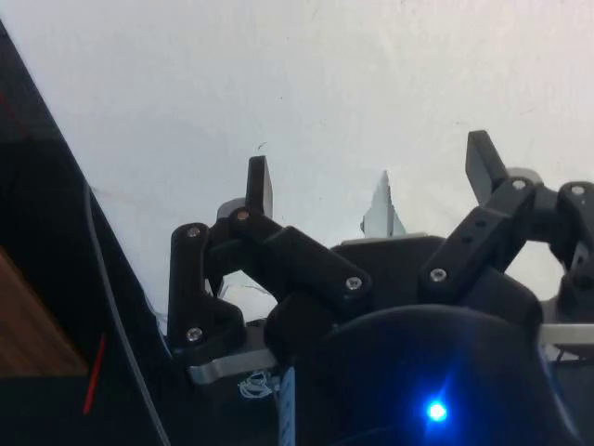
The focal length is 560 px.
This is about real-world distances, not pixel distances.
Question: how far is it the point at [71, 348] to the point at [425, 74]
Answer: It's about 88.7 centimeters.

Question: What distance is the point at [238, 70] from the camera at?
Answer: About 58.6 centimeters from the camera.

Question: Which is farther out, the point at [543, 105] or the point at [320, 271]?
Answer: the point at [543, 105]

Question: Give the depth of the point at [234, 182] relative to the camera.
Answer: Its depth is about 70.7 centimeters.

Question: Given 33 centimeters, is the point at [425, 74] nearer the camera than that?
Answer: No

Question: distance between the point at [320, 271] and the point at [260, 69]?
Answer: They're about 47.8 centimeters apart.

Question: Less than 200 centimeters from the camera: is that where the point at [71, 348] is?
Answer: Yes

